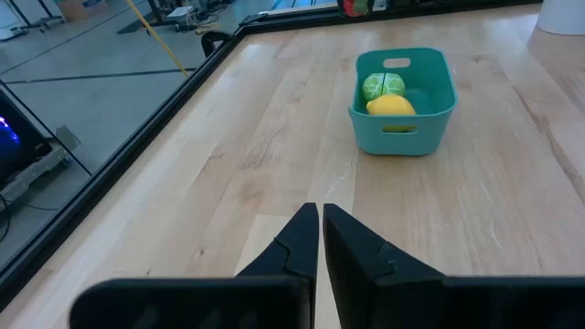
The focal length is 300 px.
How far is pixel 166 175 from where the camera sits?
0.373 meters

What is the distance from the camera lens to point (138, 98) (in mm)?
2785

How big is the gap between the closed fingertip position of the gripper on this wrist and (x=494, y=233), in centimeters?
20.4

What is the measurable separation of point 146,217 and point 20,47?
20.821 ft

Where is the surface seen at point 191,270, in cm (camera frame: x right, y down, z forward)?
(-9.3, 9.3, 26.6)

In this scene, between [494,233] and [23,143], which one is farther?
[23,143]

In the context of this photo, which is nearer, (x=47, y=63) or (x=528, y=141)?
(x=528, y=141)

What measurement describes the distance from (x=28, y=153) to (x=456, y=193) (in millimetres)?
2442

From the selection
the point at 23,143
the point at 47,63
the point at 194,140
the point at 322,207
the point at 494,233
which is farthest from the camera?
the point at 47,63

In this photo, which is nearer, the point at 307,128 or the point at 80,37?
the point at 307,128

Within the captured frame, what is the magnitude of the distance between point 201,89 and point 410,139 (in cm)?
39.8

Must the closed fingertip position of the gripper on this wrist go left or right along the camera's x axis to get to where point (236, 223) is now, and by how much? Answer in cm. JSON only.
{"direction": "left", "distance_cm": 6.9}

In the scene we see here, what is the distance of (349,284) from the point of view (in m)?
0.074

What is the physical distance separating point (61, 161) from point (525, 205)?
2.583 meters

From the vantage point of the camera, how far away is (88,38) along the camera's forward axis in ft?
15.676

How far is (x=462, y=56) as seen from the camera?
46.4 cm

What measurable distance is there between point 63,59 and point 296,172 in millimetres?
5276

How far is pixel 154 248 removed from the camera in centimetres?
29.2

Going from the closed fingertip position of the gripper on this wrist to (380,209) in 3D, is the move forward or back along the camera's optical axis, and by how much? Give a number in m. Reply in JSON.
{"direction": "forward", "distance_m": 0.168}

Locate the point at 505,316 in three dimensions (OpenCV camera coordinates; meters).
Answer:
(0.026, 0.019, 0.036)

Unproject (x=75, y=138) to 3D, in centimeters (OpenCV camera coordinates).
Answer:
(-157.0, -20.5, 209.7)

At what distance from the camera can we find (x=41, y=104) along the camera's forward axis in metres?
3.085

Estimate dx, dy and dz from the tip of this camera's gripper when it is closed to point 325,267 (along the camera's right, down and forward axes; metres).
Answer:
(0.016, 0.064, 0.135)

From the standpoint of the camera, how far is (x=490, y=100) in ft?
1.213

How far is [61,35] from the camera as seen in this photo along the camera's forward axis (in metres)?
4.784

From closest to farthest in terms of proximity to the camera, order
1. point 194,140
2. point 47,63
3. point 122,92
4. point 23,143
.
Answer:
point 194,140, point 23,143, point 122,92, point 47,63

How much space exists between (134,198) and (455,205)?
1.143 feet
